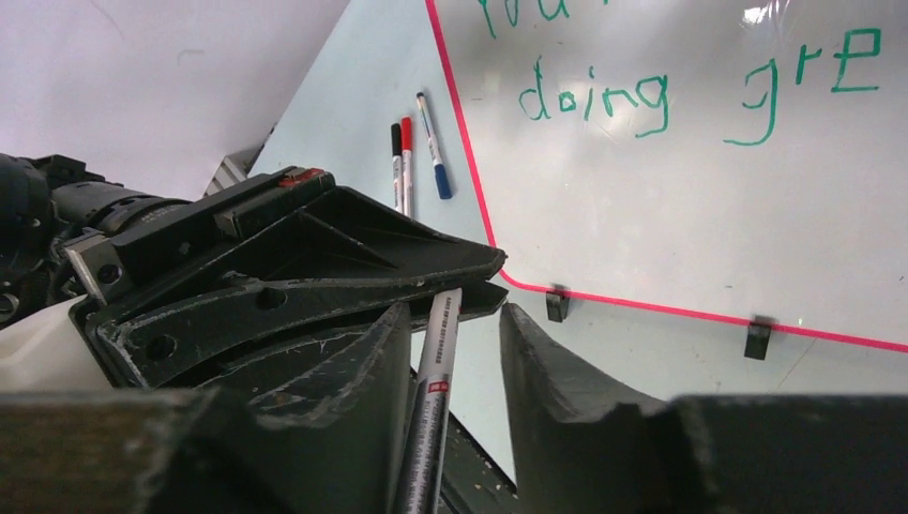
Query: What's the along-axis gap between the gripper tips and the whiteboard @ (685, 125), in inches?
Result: 5.9 in.
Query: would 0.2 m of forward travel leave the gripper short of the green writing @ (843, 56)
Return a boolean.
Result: False
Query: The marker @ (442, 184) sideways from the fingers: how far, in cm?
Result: 1.7 cm to the left.
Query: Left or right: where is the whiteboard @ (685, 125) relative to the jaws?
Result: Right.
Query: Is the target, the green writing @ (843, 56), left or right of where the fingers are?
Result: Right.
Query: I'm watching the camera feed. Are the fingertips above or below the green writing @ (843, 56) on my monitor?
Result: Below.
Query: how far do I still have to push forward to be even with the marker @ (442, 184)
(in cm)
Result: 30.9 cm.
